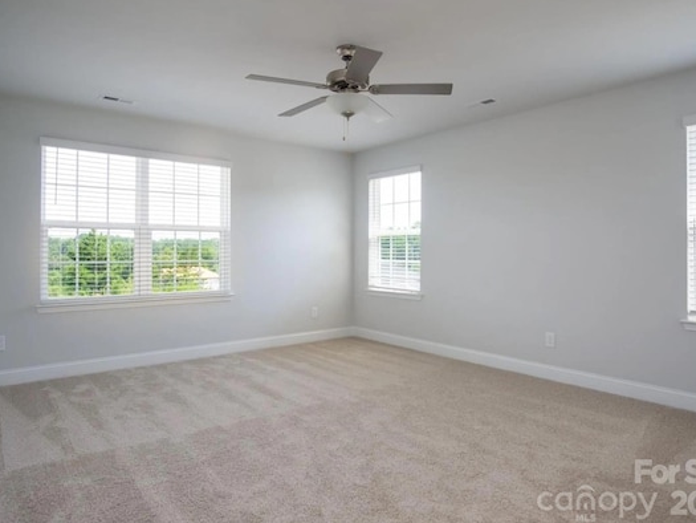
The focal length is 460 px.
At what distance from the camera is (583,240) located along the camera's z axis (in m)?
4.15

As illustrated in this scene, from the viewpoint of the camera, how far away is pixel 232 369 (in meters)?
4.70

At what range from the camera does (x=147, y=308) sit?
4896 millimetres

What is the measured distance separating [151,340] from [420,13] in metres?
4.10

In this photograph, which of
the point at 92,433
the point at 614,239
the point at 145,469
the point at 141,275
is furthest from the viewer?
the point at 141,275

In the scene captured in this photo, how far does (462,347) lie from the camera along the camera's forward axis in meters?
5.19

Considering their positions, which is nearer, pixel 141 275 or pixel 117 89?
pixel 117 89

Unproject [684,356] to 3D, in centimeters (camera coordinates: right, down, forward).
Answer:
(261, 73, 356)

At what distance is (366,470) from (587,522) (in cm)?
109

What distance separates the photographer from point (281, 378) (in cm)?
438

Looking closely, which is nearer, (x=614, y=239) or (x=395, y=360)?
(x=614, y=239)

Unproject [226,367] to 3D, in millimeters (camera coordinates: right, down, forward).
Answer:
(-1276, 1101, 4802)

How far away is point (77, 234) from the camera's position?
4.47 metres

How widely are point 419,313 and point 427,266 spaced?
0.61m

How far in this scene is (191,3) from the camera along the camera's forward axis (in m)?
2.58

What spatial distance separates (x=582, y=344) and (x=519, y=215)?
1.37 m

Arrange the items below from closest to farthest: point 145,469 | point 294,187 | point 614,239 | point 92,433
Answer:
point 145,469
point 92,433
point 614,239
point 294,187

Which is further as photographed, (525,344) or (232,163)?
(232,163)

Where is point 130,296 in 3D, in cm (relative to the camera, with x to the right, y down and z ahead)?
(-226, 36, 476)

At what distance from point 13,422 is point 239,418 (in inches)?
61.7

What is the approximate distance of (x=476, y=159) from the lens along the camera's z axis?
197 inches

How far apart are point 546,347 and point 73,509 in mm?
3938

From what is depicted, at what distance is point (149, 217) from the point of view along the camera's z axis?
488 cm
